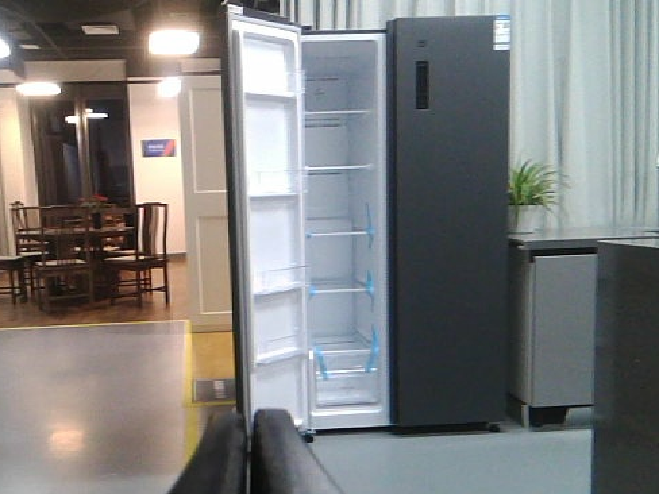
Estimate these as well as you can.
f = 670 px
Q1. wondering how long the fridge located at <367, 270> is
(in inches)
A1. 64.8

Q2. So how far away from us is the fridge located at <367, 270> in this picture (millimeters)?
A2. 2990

